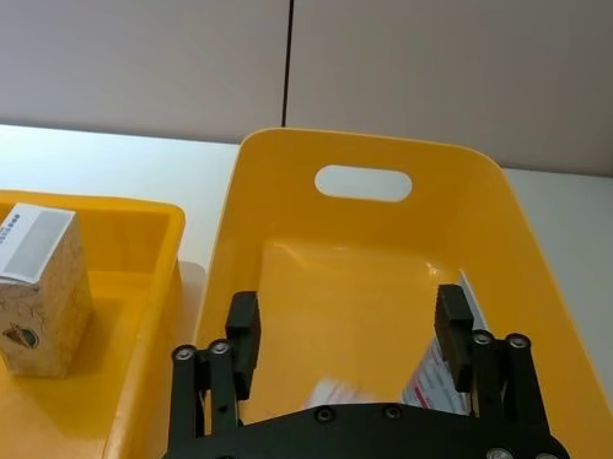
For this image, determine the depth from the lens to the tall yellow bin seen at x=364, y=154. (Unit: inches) The camera is 14.3 inches from the tall yellow bin seen at x=364, y=154.
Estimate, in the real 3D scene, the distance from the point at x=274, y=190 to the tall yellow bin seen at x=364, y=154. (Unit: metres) Straight line: 0.074 metres.
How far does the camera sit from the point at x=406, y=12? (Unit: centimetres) Close to 43.3 centimetres.
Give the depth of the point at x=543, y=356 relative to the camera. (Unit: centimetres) Roughly 26.5 centimetres from the viewpoint.
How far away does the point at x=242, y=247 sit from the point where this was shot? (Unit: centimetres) The point at x=242, y=247 sits about 36.3 centimetres away.
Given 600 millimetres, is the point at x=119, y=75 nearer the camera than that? Yes
